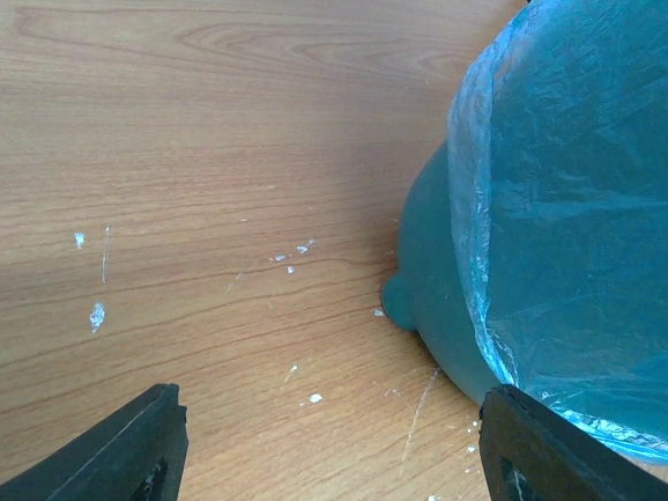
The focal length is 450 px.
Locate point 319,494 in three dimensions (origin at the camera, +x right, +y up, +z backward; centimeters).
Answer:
(-0.7, -11.1, -20.5)

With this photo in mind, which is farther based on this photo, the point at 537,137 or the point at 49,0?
the point at 49,0

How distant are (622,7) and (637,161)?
0.052 m

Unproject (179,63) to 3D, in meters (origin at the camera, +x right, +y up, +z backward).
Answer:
(-0.100, 0.121, -0.289)

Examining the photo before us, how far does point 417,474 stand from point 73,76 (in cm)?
28.4

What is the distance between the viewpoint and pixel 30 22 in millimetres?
249

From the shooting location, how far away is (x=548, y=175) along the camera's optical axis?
0.552 feet

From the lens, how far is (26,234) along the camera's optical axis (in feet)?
0.644

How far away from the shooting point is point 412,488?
0.228 meters

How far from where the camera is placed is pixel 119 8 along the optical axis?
0.286 m

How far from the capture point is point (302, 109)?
32.6 centimetres

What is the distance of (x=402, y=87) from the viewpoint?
40.6 cm

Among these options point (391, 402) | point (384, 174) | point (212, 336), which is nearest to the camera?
point (212, 336)

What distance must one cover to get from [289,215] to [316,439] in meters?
0.127

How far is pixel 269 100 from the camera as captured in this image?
314 millimetres

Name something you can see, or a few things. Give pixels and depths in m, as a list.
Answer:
- bin wall [436,301]: 0.225 m

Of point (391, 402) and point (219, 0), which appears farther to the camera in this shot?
point (219, 0)

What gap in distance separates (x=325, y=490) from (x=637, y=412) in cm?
13.3
